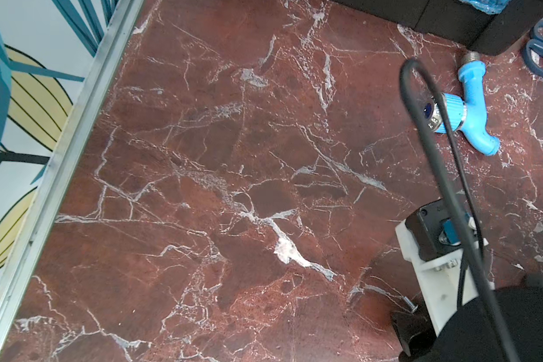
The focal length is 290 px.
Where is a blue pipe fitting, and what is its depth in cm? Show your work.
Location: (467, 113)
Edge pixels: (461, 66), (477, 150)
Span in the image = sqrt((477 - 461)^2 + (150 - 66)^2) = 86 px
Real span ≈ 9.2 cm
Depth = focal length * real span / span in the image = 290 * 9.2 / 86 = 31.0 cm
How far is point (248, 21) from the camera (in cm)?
33.7
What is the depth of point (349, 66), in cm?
33.8
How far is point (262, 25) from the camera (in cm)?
33.8
